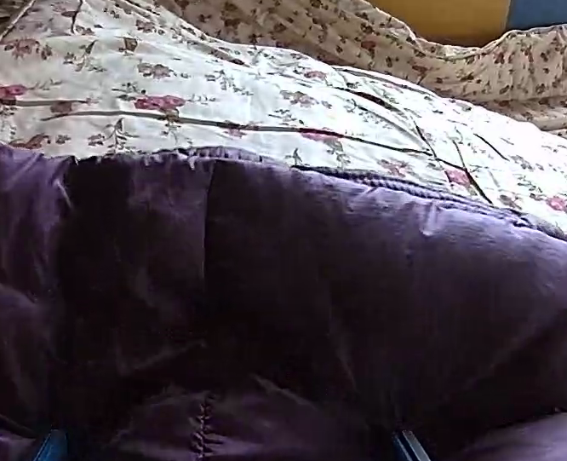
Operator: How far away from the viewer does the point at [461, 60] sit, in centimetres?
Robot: approx. 88.0 centimetres
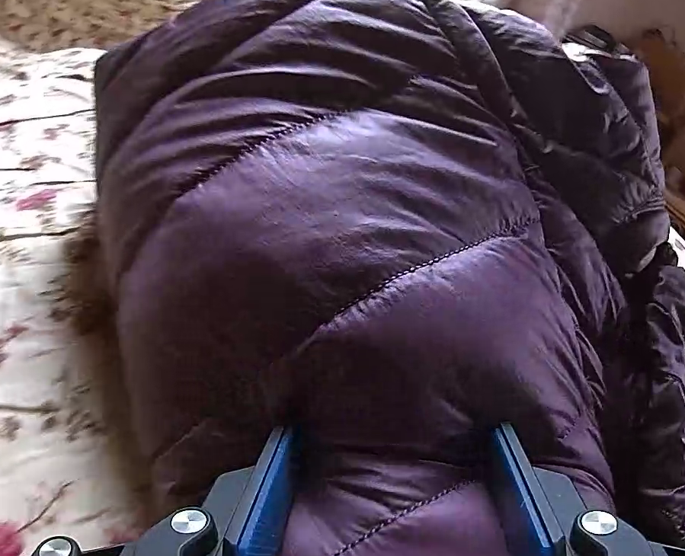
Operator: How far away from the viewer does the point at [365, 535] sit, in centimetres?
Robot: approx. 9.0 centimetres
